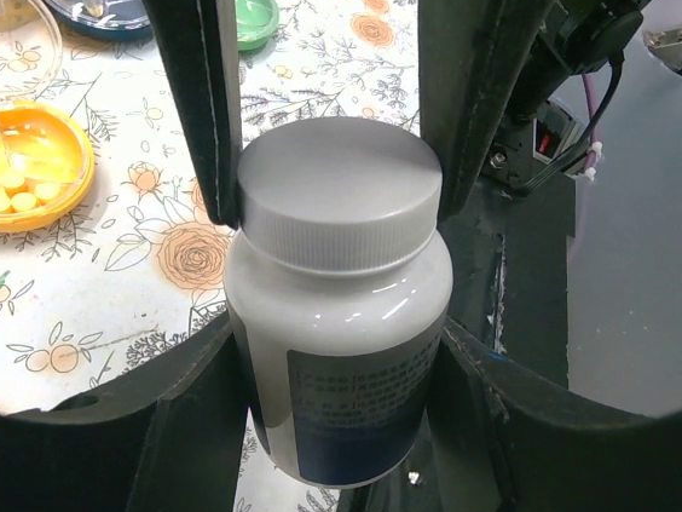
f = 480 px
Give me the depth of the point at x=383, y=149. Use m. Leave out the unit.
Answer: 0.093
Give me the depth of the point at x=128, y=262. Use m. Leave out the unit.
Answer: 0.238
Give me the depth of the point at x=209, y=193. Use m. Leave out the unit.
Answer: 0.085
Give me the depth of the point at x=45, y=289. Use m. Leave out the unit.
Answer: 0.219
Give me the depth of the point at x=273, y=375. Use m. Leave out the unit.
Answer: 0.100
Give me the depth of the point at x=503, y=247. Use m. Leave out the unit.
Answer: 0.334
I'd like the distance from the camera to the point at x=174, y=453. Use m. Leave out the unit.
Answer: 0.079
